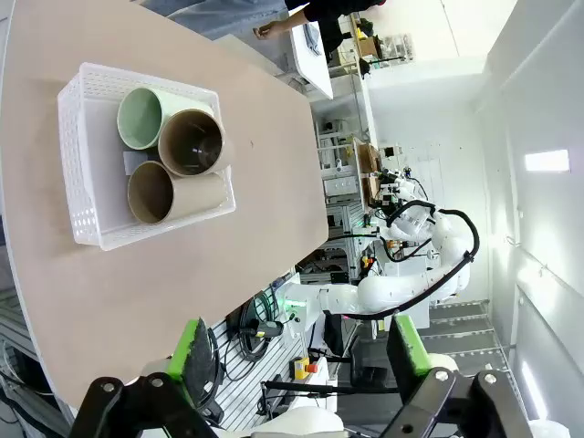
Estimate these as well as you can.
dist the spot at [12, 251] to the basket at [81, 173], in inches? Approximately 5 in
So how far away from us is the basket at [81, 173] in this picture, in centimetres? Approximately 32 cm
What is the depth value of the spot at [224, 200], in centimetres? Approximately 56 cm
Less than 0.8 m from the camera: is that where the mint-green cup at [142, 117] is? Yes
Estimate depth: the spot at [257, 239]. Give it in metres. Approximately 0.78 m
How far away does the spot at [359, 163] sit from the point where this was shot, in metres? Approximately 2.56 m
